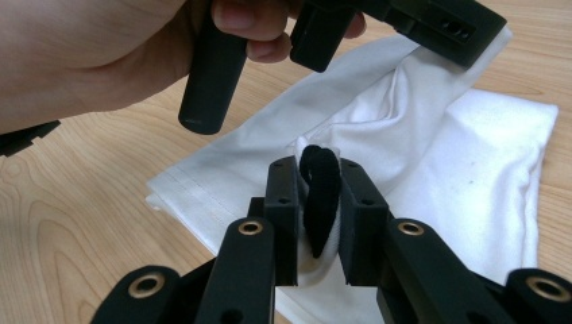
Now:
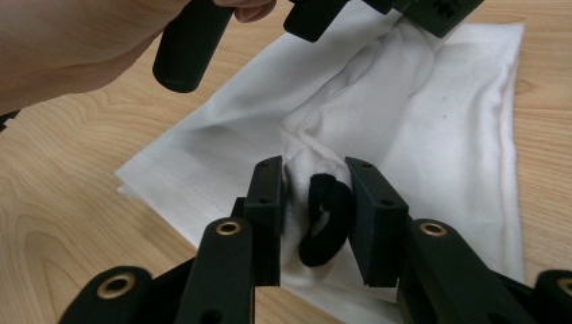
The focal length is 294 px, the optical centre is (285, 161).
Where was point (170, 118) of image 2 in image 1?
hidden
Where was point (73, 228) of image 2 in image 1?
[87, 224]
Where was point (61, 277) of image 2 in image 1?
[72, 271]
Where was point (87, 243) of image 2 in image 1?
[100, 241]
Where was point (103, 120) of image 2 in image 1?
[125, 117]
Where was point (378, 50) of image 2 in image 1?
moved
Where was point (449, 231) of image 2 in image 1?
on the gripper
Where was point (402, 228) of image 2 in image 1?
on the gripper
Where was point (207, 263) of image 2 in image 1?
on the gripper
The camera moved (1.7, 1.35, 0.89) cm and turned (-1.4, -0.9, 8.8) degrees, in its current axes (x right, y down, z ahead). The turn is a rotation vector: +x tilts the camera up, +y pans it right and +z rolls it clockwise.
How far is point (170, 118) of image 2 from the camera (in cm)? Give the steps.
Same point in image 1: hidden, so can't triangulate
Depth ≈ 24.6 cm
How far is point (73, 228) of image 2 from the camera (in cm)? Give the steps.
Same point in image 1: (87, 224)
Lens distortion: small
With the camera's turn undone = (87, 224) rotated by (1.4, 0.9, -8.8) degrees = (106, 245)
Disparity in x = 106 - 73 = 33 px
Pixels from centre = 106 - 285 = -179 px
Depth = (focal length × move right - pixels from centre × move ahead) / disparity = (294 × 1.7 - (-179) × 0.89) / 33 = (499.8 - (-159.31)) / 33 = 659.11 / 33 = 20.0 cm
